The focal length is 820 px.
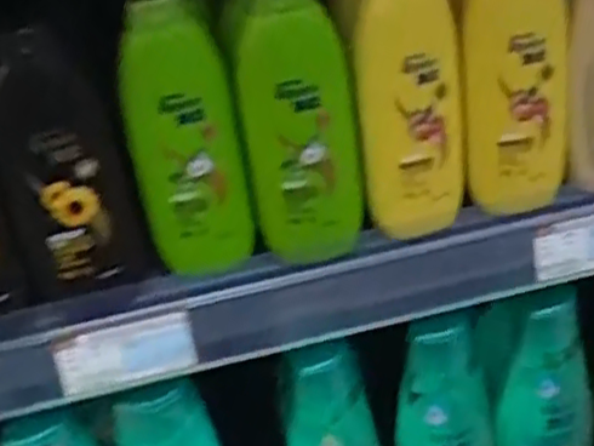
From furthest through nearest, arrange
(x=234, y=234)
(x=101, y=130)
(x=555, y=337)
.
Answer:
(x=555, y=337) > (x=234, y=234) > (x=101, y=130)

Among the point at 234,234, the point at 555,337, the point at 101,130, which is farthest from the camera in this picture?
the point at 555,337

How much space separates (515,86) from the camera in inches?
18.30

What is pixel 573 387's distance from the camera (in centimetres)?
60.3

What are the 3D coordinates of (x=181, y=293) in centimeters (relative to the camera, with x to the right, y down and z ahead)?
(-6.8, 4.1, 47.9)

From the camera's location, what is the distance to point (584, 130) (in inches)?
19.06

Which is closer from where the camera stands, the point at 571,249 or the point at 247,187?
the point at 247,187

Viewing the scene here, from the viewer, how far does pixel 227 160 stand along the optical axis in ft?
1.49

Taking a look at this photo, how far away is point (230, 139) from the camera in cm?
44.8

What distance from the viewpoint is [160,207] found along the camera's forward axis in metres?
0.46

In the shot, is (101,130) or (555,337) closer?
(101,130)

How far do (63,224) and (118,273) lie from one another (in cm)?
4.1

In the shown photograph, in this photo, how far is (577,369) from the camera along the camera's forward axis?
23.71 inches

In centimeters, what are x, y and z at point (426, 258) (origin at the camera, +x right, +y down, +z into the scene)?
(7.8, 2.2, 49.6)

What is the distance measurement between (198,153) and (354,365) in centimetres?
22.6

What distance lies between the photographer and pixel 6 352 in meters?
0.47

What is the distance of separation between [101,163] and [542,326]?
1.074 ft

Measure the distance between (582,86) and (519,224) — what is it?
0.299 feet

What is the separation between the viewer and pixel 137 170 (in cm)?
44.9

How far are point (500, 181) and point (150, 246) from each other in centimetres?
21.1

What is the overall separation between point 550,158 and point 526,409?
21.5cm

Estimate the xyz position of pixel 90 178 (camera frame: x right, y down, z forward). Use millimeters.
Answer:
(-111, -24, 438)
